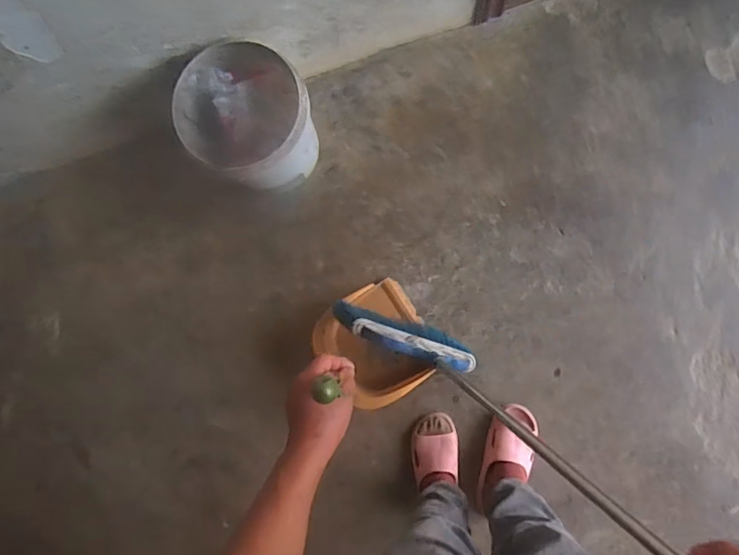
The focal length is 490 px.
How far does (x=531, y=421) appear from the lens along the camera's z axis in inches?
44.38

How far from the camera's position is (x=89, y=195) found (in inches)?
48.96

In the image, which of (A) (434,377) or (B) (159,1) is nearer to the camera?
(B) (159,1)

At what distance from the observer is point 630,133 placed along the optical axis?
1.124 meters

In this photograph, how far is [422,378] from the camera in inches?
43.33

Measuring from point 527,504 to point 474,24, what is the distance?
1.077 metres

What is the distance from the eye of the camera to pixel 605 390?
1131 mm

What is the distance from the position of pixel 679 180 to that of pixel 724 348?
39.8cm

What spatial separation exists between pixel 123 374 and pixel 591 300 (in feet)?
3.790

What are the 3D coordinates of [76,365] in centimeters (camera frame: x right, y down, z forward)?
(-74.7, 22.4, 124.4)

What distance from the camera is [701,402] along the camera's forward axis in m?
1.104

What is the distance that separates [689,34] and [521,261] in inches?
25.61

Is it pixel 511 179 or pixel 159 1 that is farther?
pixel 511 179

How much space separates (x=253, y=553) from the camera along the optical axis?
1.235ft

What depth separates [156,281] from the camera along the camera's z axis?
4.062 ft

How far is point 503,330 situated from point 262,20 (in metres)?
0.848

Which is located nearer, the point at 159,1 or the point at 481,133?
the point at 159,1

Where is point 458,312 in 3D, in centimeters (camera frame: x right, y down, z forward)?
(21.5, 8.4, 117.8)

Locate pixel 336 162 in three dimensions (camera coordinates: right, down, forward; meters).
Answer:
(-0.083, -0.287, 1.216)

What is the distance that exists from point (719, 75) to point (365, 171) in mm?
847

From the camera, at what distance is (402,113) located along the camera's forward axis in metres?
1.201
